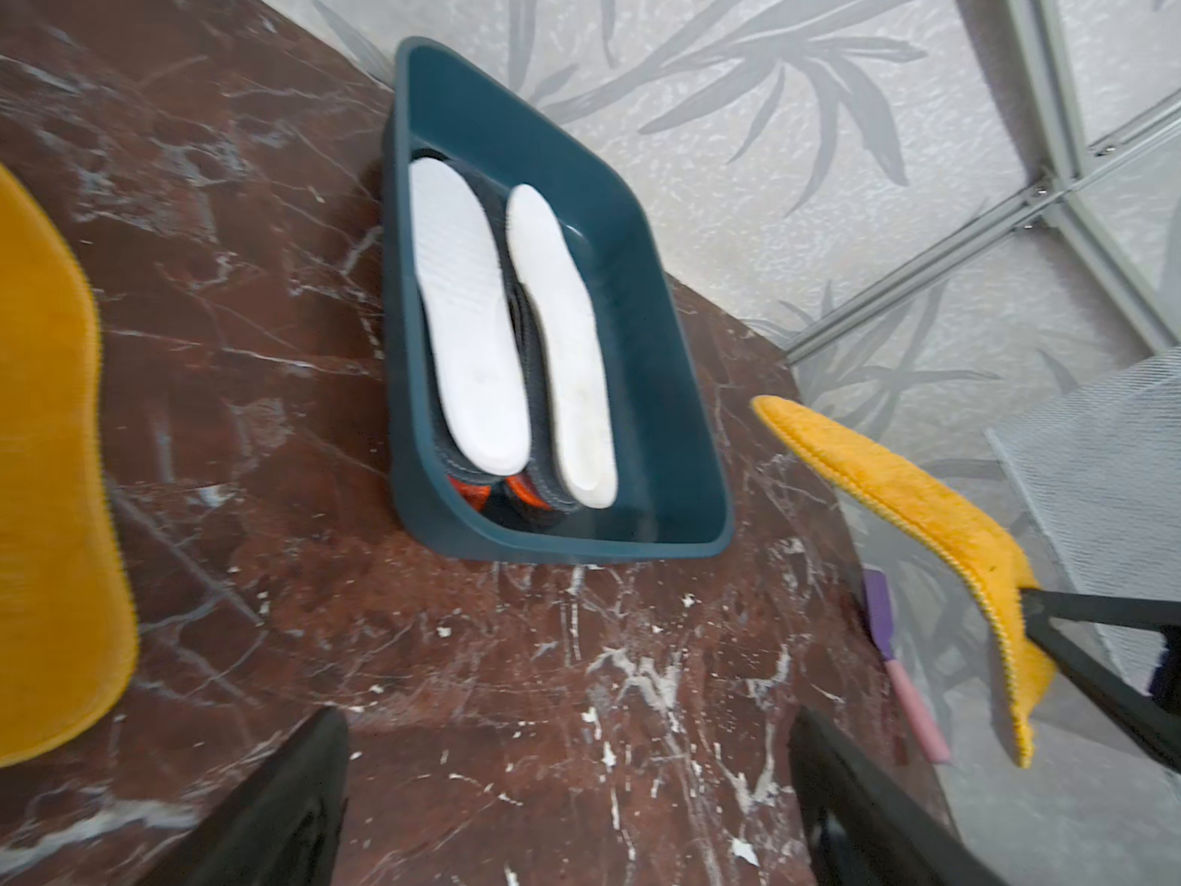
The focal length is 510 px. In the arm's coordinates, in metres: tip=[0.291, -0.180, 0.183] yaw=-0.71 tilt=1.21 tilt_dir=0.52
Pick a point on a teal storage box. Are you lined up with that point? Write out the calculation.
Teal storage box: at (459, 117)
Going straight down, the gripper lands at: (290, 782)
Gap right in the image ≈ -0.014 m, after correcting for the viewing angle (in raw pixels, the point is right of the landing spot)
Gap up in the image ≈ 0.411 m
Image right, in the arm's axes = (cos(yaw), sin(yaw)) = (cos(-0.71), sin(-0.71)) = (0.758, -0.652)
Image up, in the arm's axes = (-sin(yaw), cos(yaw)) = (0.652, 0.758)
Move = gap right × image right + gap up × image up = -0.014 × (0.758, -0.652) + 0.411 × (0.652, 0.758) = (0.257, 0.321) m
Target = tip + move = (0.291, -0.180) + (0.257, 0.321) = (0.548, 0.141) m
Length of the move = √(0.257² + 0.321²) = 0.411 m
Lined up (within 0.02 m)? 0.411 ≥ 0.02, so no
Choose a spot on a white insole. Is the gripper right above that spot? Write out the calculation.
White insole: at (459, 270)
Going straight down, the gripper lands at: (290, 782)
Gap right in the image ≈ 0.008 m
Gap up in the image ≈ 0.250 m
Image right, in the arm's axes = (cos(yaw), sin(yaw)) = (cos(-0.71), sin(-0.71)) = (0.758, -0.652)
Image up, in the arm's axes = (-sin(yaw), cos(yaw)) = (0.652, 0.758)
Move = gap right × image right + gap up × image up = 0.008 × (0.758, -0.652) + 0.250 × (0.652, 0.758) = (0.169, 0.184) m
Target = tip + move = (0.291, -0.180) + (0.169, 0.184) = (0.460, 0.004) m
Length of the move = √(0.169² + 0.184²) = 0.250 m
Lined up (within 0.02 m)? 0.250 ≥ 0.02, so no
